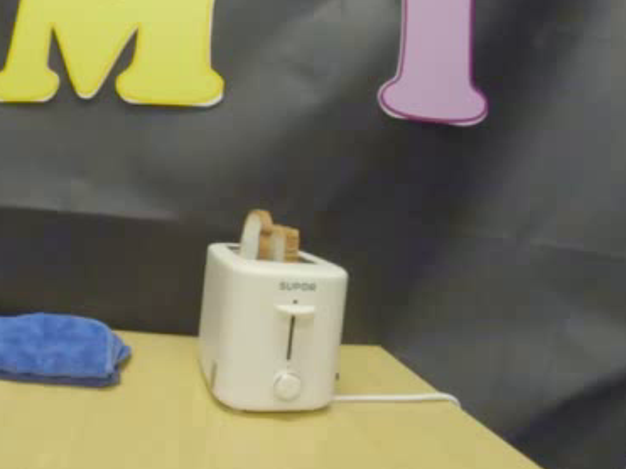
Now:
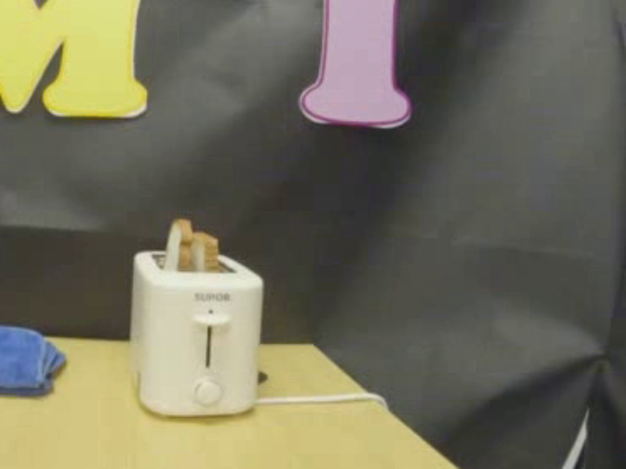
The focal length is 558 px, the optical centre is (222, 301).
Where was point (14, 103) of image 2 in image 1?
[85, 89]
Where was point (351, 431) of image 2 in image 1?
[429, 429]
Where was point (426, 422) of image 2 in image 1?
[497, 424]
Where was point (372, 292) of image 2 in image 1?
[443, 293]
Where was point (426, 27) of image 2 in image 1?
[500, 26]
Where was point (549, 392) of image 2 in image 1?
[616, 397]
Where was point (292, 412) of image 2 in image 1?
[368, 410]
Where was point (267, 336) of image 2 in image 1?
[346, 330]
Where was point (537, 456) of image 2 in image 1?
[601, 462]
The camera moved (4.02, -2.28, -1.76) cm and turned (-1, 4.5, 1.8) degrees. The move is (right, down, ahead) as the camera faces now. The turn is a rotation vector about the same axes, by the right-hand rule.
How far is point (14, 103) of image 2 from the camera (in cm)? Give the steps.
In image 1: (85, 89)
Lens distortion: too large to triangulate
Estimated depth ~ 75.2 cm
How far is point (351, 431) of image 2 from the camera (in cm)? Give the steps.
In image 1: (429, 429)
Lens distortion: too large to triangulate
Estimated depth ~ 60.2 cm
